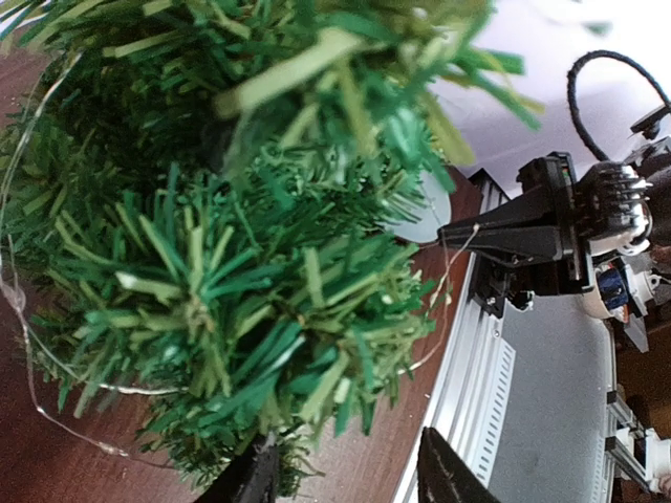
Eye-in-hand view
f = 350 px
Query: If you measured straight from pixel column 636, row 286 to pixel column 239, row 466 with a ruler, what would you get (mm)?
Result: They're about 1438 mm apart.
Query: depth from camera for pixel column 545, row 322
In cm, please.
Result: About 55.2 cm from the camera.
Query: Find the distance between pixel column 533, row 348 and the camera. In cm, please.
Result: Depth: 49.8 cm.
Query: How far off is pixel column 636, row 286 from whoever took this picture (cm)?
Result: About 99.2 cm from the camera.
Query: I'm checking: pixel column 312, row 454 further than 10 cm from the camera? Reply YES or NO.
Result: YES
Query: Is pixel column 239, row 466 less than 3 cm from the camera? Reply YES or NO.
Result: NO
